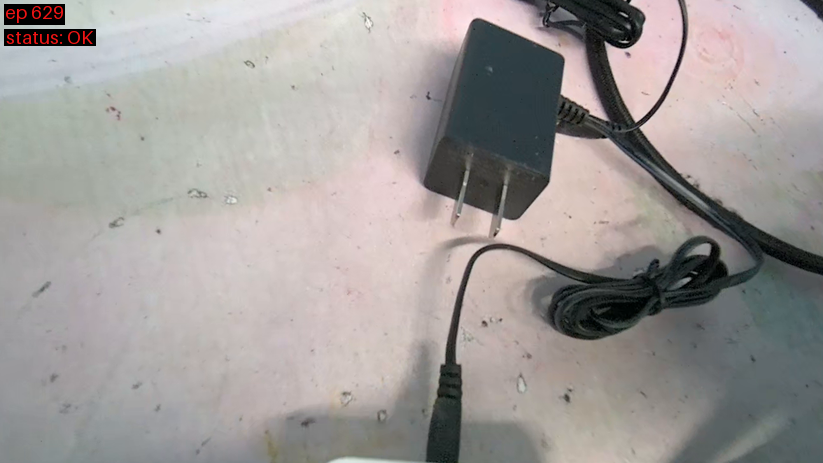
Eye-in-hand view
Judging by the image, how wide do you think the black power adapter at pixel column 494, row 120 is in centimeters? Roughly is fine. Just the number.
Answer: 4
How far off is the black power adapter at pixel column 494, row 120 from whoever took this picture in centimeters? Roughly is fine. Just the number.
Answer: 13
